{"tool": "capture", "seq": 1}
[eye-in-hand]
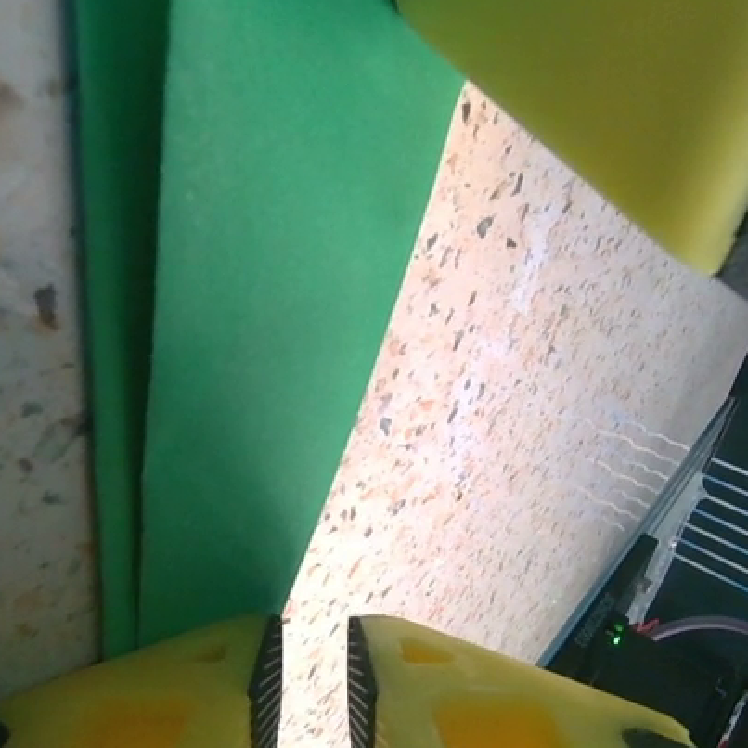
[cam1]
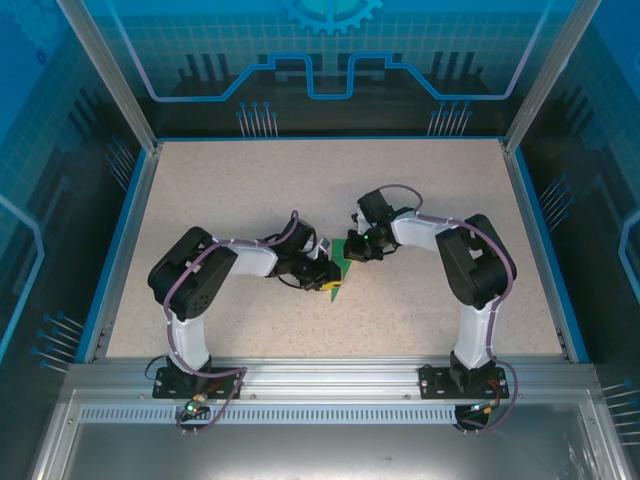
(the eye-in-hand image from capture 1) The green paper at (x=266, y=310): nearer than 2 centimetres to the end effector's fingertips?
no
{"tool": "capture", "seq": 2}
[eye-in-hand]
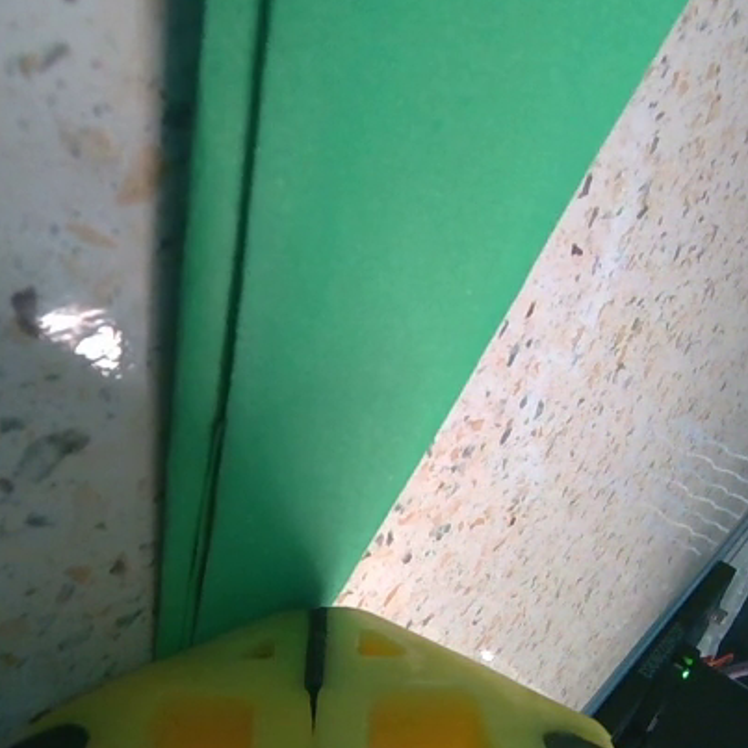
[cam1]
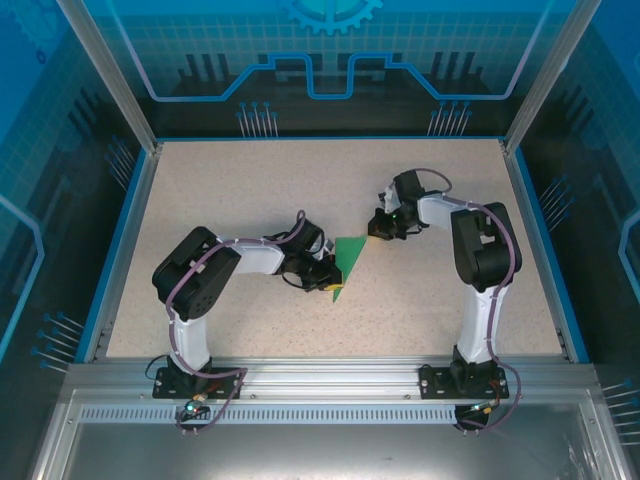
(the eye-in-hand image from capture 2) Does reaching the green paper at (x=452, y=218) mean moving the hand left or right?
right
